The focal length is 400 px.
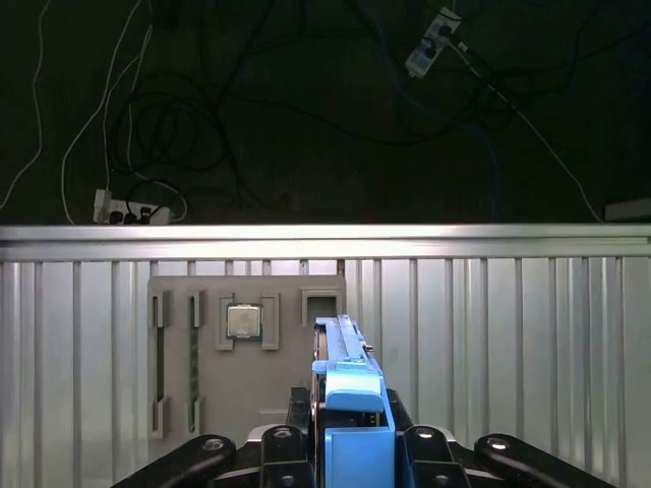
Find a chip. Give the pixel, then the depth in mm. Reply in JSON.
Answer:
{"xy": [241, 321], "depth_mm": 406}

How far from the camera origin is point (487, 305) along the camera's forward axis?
44.0 centimetres

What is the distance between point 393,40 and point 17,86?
1.17 m

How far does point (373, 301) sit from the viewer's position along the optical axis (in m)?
0.43

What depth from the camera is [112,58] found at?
4.050ft

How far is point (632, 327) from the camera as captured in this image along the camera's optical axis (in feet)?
1.47

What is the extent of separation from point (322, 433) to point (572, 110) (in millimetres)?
1497

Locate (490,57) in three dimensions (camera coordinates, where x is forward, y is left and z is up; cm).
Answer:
(126.6, -52.5, 60.9)

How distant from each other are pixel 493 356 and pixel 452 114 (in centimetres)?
101.2

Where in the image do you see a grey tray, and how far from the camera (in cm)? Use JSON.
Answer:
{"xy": [243, 356], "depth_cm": 41.5}

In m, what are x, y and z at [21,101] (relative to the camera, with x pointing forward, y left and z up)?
(1.224, 0.934, 0.456)

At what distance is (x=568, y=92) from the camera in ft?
4.20

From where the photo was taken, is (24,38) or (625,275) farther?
(24,38)

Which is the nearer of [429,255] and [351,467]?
[351,467]

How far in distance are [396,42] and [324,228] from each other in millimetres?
1052

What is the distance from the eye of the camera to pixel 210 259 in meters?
0.42

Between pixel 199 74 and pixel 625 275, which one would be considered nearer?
pixel 625 275

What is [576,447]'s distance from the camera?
0.44 metres

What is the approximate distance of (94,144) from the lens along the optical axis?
1230mm
